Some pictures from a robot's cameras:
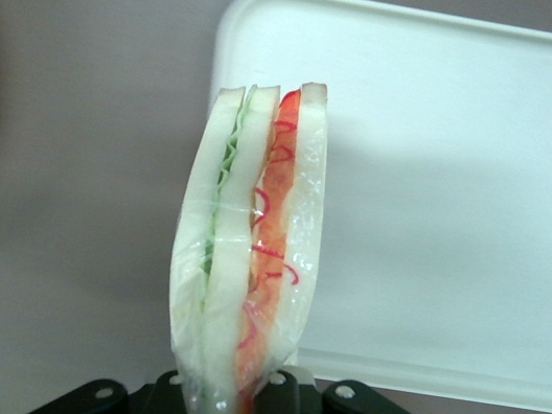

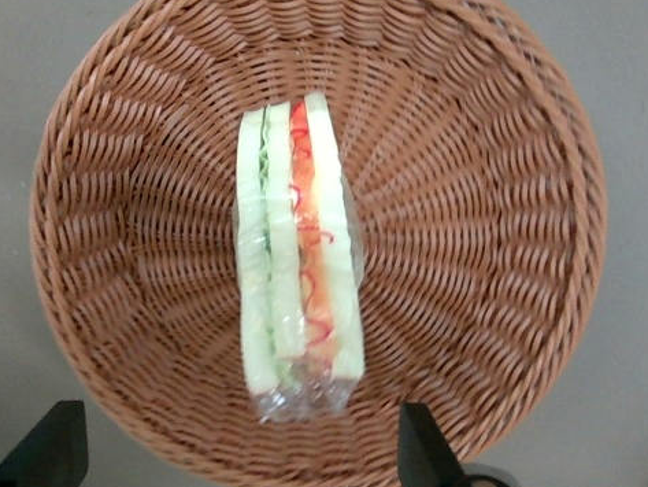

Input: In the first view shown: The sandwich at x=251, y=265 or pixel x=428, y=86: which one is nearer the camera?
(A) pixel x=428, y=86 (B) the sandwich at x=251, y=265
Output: B
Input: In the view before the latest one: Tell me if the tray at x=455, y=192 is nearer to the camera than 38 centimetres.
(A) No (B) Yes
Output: B
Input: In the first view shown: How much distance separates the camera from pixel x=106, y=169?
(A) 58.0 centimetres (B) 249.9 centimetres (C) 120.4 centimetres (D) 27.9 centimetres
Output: D
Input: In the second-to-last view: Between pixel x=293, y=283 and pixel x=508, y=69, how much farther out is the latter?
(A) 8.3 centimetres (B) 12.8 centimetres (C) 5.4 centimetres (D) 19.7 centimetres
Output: B
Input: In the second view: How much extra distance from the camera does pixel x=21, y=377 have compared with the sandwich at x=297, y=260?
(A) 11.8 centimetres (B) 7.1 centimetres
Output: A
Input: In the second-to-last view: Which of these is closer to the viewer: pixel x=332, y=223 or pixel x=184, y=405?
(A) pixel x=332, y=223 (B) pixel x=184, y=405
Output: B
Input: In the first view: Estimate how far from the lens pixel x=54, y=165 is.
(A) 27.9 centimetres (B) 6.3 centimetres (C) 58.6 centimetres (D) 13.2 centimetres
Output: A
